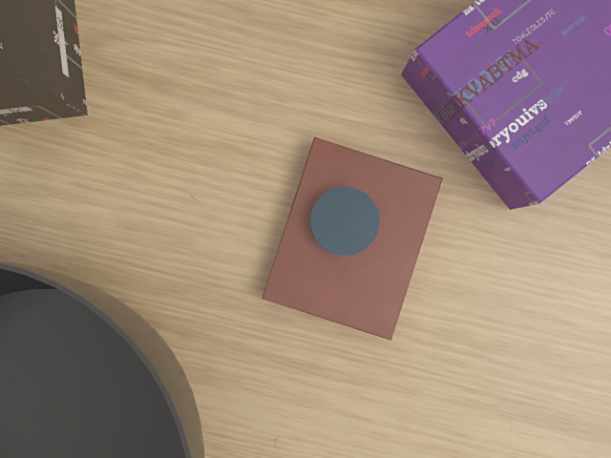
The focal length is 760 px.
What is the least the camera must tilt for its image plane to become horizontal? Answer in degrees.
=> 2
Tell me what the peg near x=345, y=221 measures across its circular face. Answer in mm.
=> 27
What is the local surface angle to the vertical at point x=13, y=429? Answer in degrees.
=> 90
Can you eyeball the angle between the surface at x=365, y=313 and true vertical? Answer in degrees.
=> 90
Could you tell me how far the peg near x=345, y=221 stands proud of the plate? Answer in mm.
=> 6
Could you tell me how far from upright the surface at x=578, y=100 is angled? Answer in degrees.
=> 90
